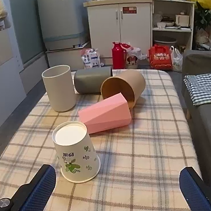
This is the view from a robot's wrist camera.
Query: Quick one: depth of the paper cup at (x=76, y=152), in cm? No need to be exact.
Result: 24 cm
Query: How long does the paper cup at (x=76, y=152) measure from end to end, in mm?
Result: 102 mm
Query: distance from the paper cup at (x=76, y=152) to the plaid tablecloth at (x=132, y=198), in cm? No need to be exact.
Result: 11 cm
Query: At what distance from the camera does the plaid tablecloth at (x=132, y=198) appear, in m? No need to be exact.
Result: 0.24 m
